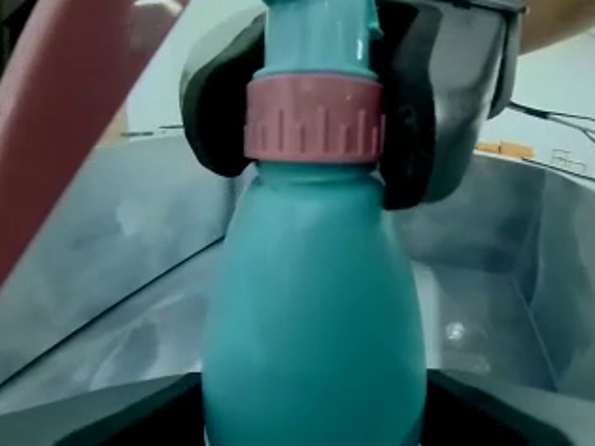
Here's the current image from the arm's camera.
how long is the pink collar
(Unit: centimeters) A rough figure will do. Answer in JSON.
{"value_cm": 2}
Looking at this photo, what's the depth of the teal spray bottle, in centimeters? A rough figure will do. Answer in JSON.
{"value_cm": 4}
